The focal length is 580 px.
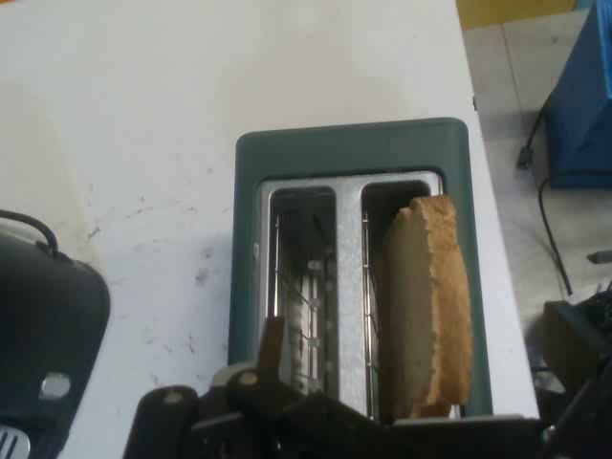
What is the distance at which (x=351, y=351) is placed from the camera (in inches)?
10.78

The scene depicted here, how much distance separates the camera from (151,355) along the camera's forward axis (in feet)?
1.476

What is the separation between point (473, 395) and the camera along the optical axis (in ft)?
0.864

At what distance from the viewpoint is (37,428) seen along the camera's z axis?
0.415 metres

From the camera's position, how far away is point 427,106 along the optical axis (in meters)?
0.482

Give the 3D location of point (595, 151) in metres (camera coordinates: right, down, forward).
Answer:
(0.426, -0.114, 0.862)

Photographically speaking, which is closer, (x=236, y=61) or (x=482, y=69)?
(x=236, y=61)

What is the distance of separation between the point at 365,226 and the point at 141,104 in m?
0.308

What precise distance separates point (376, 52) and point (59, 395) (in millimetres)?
371

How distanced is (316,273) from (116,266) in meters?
0.191

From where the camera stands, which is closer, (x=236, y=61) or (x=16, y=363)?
(x=16, y=363)

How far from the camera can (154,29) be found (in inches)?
21.35

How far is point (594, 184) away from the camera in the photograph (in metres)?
0.971

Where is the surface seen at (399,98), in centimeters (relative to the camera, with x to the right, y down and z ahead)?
(7.8, -10.9, 48.7)

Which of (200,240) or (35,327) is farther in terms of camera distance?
(200,240)

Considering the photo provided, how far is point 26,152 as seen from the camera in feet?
1.709

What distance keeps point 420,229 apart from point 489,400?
0.086m

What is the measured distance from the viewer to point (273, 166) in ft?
1.020

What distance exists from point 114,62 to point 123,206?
0.143m

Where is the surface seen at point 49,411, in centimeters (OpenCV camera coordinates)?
(-18.1, 12.9, 41.1)

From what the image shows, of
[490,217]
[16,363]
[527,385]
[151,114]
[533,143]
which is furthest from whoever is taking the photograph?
[533,143]

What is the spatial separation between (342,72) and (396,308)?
27.7 centimetres

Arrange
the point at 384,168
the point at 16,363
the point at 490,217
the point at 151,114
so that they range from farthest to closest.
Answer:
the point at 151,114
the point at 490,217
the point at 16,363
the point at 384,168
